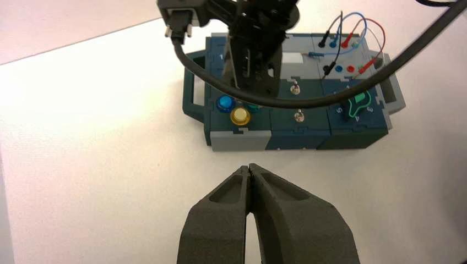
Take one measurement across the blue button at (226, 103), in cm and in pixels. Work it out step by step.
Actual size ≈ 3.0 cm
Endpoints: (216, 103), (234, 103)
Apparent size = 234 − 216 = 18 px
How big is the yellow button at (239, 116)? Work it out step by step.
Actual size ≈ 3.1 cm
Endpoints: (233, 123), (247, 110)
Apparent size = √((247 − 233)² + (123 − 110)²) = 19 px
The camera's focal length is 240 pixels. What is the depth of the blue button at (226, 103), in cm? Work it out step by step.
Distance = focal length × actual size ÷ apparent size = 240 × 3.0 ÷ 18 = 40.0 cm
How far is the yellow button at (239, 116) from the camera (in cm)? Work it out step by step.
Distance = focal length × actual size ÷ apparent size = 240 × 3.1 ÷ 19 = 39.2 cm
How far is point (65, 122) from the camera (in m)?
0.475
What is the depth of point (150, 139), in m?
0.469
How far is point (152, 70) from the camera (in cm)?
52.9
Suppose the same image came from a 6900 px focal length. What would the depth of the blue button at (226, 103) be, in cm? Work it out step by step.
Distance = focal length × actual size ÷ apparent size = 6900 × 3.0 ÷ 18 = 1150.0 cm
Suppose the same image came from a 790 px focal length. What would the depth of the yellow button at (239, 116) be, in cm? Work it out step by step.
Distance = focal length × actual size ÷ apparent size = 790 × 3.1 ÷ 19 = 128.9 cm
